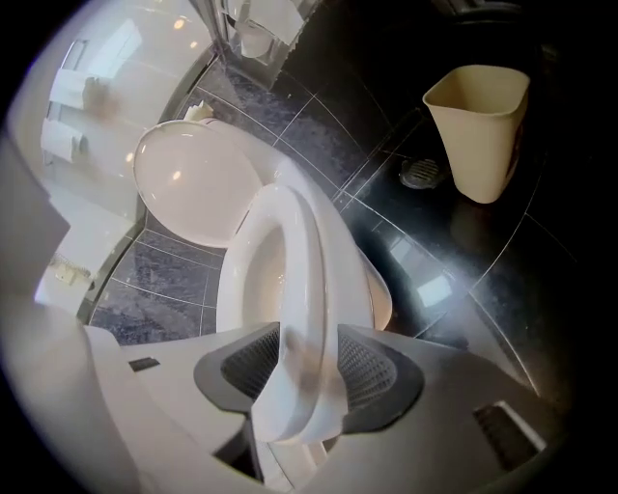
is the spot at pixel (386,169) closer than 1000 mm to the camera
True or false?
true
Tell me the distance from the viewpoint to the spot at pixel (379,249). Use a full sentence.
Measured from the camera, the spot at pixel (379,249) is 20.0 in away.
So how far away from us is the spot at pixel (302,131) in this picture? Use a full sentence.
Relative to the camera, the spot at pixel (302,131) sits at a depth of 20.2 in.
